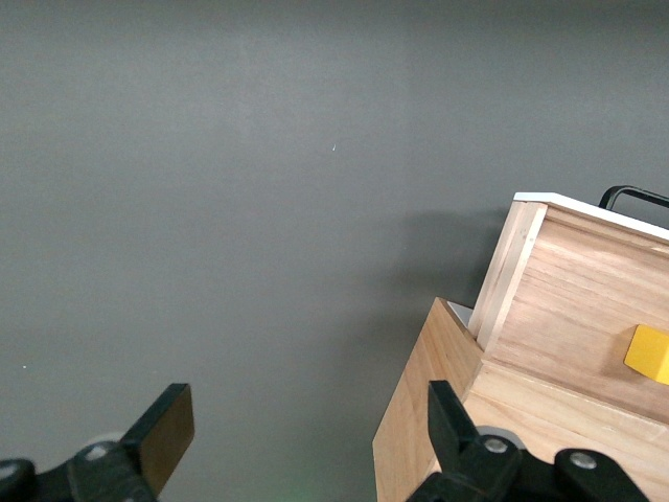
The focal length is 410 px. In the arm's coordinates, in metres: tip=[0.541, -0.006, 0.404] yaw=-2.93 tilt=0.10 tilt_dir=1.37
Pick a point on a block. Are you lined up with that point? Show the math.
Block: at (649, 352)
Spot straight below the gripper: (342, 246)
Error right in the image ≈ 0.328 m
Error up in the image ≈ -0.094 m
Image right, in the arm's axes = (cos(yaw), sin(yaw)) = (cos(-2.93), sin(-2.93)) = (-0.978, -0.210)
Image up, in the arm's axes = (-sin(yaw), cos(yaw)) = (0.210, -0.978)
Move = error right × image right + error up × image up = 0.328 × (-0.978, -0.210) + (-0.094) × (0.210, -0.978) = (-0.341, 0.023) m
Target = tip + move = (0.541, -0.006) + (-0.341, 0.023) = (0.200, 0.017) m
Length of the move = √((-0.341)² + 0.023²) = 0.342 m
Lined up (within 0.02 m)? 0.342 ≥ 0.02, so no
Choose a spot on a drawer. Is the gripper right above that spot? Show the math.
Drawer: at (563, 302)
Spot straight below the gripper: (342, 246)
Error right in the image ≈ 0.253 m
Error up in the image ≈ -0.048 m
Image right, in the arm's axes = (cos(yaw), sin(yaw)) = (cos(-2.93), sin(-2.93)) = (-0.978, -0.210)
Image up, in the arm's axes = (-sin(yaw), cos(yaw)) = (0.210, -0.978)
Move = error right × image right + error up × image up = 0.253 × (-0.978, -0.210) + (-0.048) × (0.210, -0.978) = (-0.258, -0.006) m
Target = tip + move = (0.541, -0.006) + (-0.258, -0.006) = (0.283, -0.012) m
Length of the move = √((-0.258)² + (-0.006)²) = 0.258 m
Lined up (within 0.02 m)? 0.258 ≥ 0.02, so no
